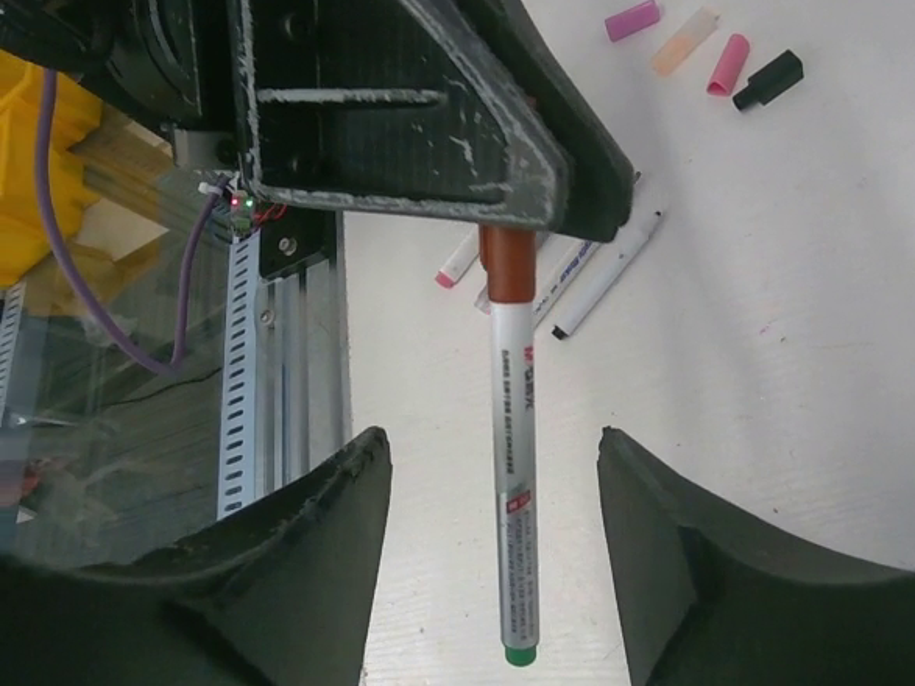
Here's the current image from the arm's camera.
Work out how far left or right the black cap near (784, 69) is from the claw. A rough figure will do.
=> 14 cm to the right.
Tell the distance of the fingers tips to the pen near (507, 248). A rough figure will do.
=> 5 cm.
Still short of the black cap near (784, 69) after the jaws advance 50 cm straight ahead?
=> No.
